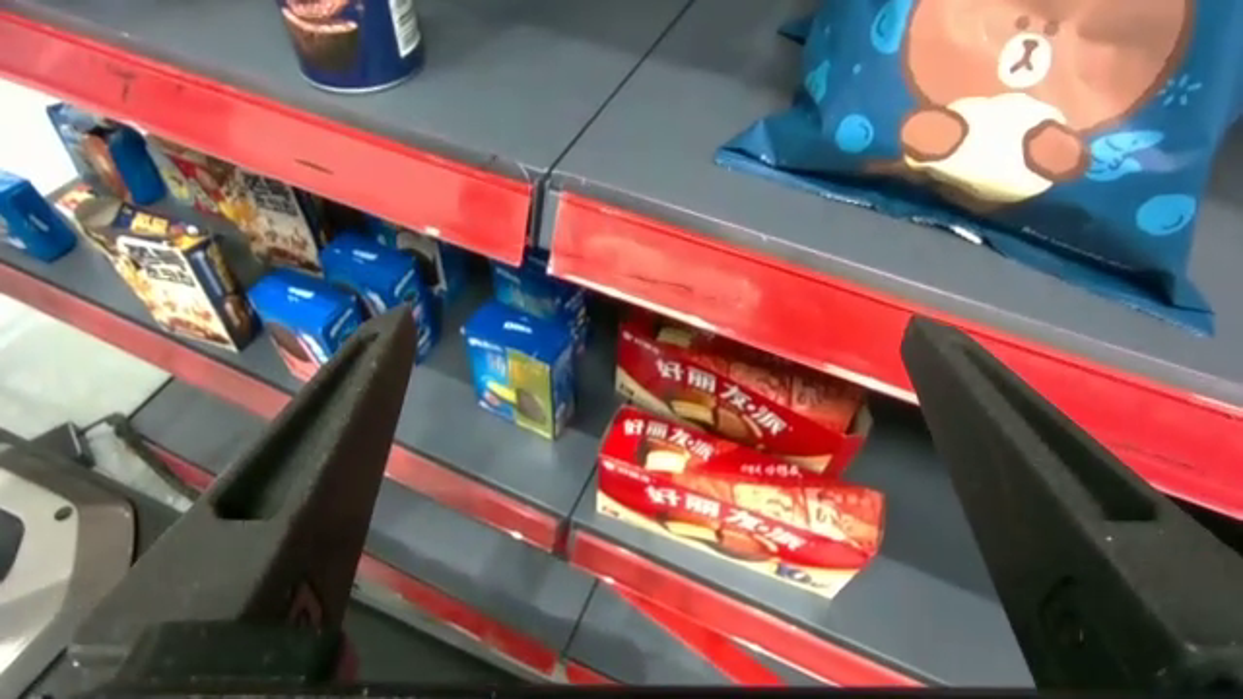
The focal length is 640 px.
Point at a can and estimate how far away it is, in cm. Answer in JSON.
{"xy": [356, 37], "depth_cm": 31.1}
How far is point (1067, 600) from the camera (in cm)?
7.8
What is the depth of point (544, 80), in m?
0.353
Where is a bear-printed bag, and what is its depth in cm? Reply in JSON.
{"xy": [1012, 119], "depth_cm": 23.4}
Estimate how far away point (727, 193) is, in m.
0.295
